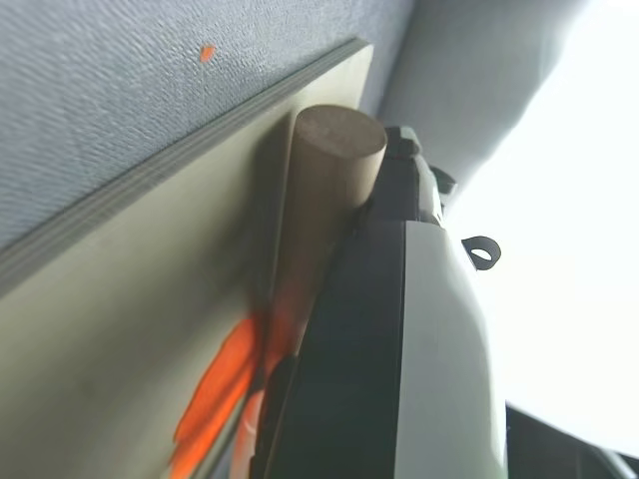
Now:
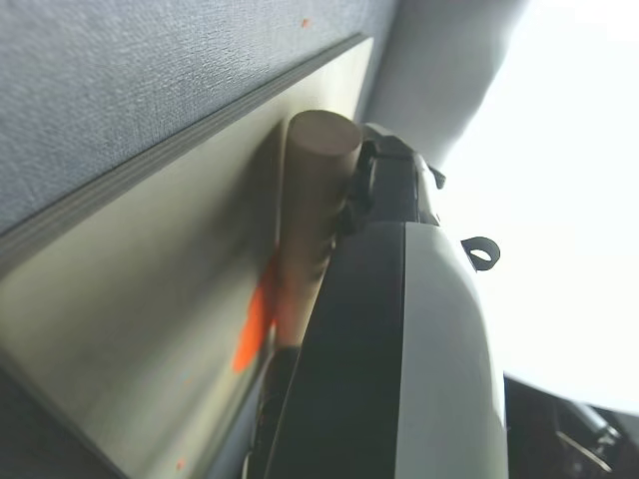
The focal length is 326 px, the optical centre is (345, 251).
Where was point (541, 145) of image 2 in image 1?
[595, 171]
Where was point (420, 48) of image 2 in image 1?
[447, 46]
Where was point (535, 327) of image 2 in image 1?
[564, 368]
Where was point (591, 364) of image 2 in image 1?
[625, 410]
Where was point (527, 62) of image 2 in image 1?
[588, 68]
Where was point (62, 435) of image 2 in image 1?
out of view
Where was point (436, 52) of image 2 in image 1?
[468, 51]
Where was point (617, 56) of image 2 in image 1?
out of view
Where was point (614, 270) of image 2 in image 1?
out of view
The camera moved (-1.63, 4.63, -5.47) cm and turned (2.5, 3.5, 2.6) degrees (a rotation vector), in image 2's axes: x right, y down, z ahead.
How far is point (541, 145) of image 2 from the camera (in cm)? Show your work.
Same point in image 1: (595, 171)
Lens distortion: too large to triangulate
Estimated depth ≈ 32.4 cm
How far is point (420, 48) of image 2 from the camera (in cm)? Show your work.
Same point in image 1: (447, 46)
Lens distortion: small
Without the rotation = (447, 46) rotated by (-2.5, -3.5, -2.6) degrees = (415, 65)
Disparity in y = 65 − 48 = 17 px
Pixels from centre = 65 − 251 = -186 px
Depth = (focal length × move down − pixels from centre × move ahead) ÷ disparity = (326 × 4.63 − (-186) × (-5.47)) ÷ 17 = (1509.38 − 1017.42) ÷ 17 = 491.96 ÷ 17 = 28.9 cm
